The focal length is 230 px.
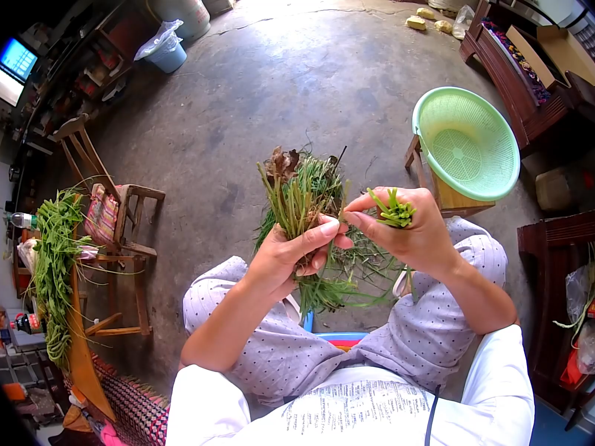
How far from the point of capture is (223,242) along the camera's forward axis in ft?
3.086

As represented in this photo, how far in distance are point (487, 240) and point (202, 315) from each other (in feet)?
1.651

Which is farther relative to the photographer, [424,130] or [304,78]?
[304,78]

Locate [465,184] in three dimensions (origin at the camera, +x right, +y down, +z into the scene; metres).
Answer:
(0.451, -0.105, 0.490)

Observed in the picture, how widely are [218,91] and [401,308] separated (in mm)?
1307

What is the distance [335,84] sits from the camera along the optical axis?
0.930 meters

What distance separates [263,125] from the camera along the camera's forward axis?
0.971 meters

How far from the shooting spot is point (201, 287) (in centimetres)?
36.3

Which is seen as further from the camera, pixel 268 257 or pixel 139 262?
pixel 139 262

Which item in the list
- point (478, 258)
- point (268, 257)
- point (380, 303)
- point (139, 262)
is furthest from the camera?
point (139, 262)

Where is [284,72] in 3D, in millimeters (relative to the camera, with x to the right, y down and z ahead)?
(-80, -774, 992)

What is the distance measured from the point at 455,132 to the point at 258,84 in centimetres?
93.4

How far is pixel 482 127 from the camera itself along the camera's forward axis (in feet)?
1.551

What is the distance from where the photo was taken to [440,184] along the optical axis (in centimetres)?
51.4

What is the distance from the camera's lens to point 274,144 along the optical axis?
94.7 centimetres

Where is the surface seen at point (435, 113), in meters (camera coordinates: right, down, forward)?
(0.387, -0.315, 0.510)

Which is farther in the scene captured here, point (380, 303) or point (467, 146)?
point (380, 303)

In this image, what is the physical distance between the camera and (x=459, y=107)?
0.479 metres

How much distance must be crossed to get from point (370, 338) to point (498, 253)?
1.144 ft

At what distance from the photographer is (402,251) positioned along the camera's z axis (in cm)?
19.1

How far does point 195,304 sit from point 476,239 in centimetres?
50.3

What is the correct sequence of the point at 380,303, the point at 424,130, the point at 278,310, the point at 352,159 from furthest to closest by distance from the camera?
1. the point at 352,159
2. the point at 380,303
3. the point at 424,130
4. the point at 278,310

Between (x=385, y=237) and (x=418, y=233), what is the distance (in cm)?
3.1
